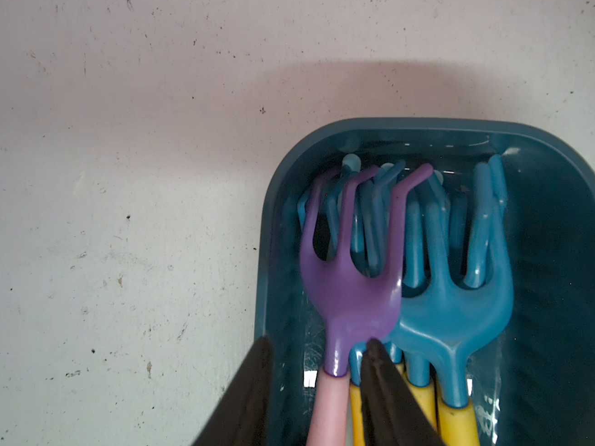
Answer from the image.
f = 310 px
### How much do I need to move up or down, in my own frame, to center the gripper on the pink handle located at [326, 439] (cm)? Roughly is fine. Write numbers in words.
ten centimetres down

